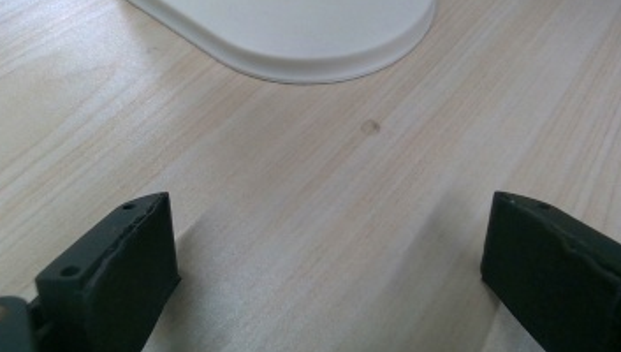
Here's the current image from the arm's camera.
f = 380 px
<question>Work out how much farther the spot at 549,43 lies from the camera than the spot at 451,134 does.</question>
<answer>2.4 cm</answer>
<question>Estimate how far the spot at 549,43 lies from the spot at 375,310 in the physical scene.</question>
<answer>12.6 cm</answer>
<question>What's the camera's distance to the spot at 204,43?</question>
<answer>14.0 cm</answer>
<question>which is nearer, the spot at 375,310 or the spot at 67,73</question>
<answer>the spot at 375,310</answer>
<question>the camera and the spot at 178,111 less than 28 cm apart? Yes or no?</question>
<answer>yes</answer>
